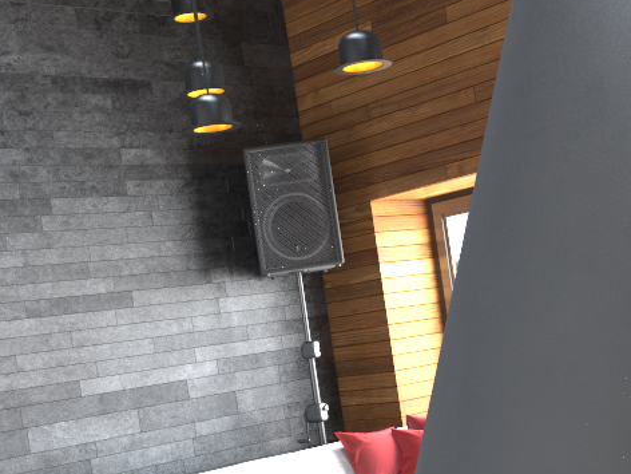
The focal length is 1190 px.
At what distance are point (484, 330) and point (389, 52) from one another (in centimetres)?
603

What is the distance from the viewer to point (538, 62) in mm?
712

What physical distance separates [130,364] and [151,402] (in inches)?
9.1

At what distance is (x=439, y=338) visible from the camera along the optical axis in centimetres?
699

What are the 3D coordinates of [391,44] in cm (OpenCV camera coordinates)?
(42, -105, 661)

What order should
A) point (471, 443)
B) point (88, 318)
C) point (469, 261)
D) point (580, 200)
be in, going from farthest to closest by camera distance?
1. point (88, 318)
2. point (469, 261)
3. point (471, 443)
4. point (580, 200)

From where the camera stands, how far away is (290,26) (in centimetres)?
724

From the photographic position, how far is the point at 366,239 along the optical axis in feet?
22.4

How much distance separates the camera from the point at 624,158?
1.94 feet

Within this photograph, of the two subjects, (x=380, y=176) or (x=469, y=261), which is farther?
(x=380, y=176)

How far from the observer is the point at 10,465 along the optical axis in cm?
568

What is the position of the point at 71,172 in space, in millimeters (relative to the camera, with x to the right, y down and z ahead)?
(-1233, -322, 6167)

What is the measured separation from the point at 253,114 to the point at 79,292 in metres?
1.58

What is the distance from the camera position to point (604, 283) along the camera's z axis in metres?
0.58

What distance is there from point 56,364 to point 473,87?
99.8 inches

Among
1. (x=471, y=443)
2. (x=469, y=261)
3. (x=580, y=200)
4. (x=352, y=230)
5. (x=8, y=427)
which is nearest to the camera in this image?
(x=580, y=200)

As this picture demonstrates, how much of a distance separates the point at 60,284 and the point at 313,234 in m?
1.35

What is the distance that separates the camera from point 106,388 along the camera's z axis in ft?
20.0

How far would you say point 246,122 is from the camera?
22.8 feet

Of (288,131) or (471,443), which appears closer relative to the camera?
(471,443)

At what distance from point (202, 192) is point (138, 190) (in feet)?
1.35

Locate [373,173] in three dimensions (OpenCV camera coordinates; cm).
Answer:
(33, -36, 677)

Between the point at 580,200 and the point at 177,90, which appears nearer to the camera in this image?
the point at 580,200
